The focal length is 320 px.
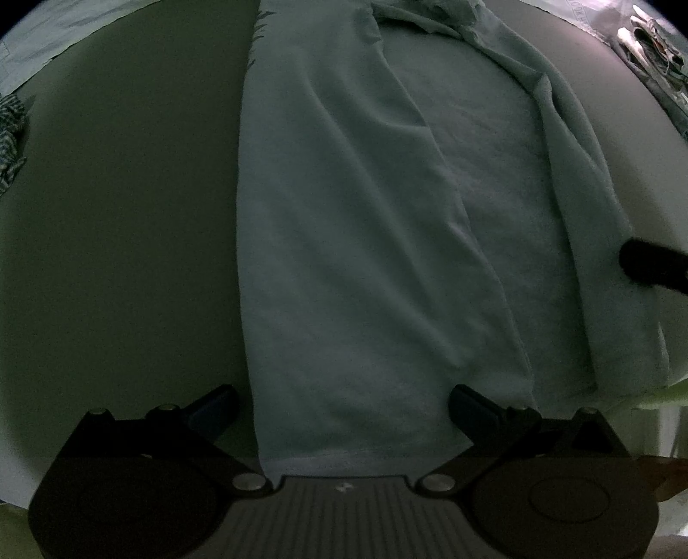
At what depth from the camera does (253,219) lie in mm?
153

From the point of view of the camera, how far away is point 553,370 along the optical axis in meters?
0.150

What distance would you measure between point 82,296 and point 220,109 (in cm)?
15.7

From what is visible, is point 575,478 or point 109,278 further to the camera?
point 109,278

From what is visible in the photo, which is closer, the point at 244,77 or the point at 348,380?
the point at 348,380

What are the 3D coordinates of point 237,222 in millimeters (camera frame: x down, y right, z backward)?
(-46, -56, -154)

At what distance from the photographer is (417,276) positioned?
0.149 metres

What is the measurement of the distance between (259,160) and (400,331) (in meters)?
0.122

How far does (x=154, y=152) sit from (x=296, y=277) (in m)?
0.147

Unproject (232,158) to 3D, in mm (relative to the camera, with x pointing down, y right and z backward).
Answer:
(-94, -70, -171)

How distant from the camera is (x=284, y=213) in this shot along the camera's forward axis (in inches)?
6.11

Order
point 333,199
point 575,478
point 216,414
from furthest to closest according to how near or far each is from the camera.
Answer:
point 333,199 > point 216,414 > point 575,478

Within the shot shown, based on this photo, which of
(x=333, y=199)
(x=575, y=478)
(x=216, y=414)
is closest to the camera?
(x=575, y=478)

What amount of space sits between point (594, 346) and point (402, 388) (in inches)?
4.74

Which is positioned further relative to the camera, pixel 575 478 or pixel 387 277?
pixel 387 277

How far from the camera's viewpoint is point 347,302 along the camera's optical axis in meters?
0.148

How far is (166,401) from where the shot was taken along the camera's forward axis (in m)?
0.136

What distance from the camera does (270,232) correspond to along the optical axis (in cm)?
15.2

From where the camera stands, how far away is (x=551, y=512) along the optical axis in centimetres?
4.4

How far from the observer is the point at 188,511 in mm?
49

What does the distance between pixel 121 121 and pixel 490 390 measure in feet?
1.075

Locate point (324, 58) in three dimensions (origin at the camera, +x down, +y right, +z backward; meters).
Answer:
(-0.191, -0.017, -0.187)

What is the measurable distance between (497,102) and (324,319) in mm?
211
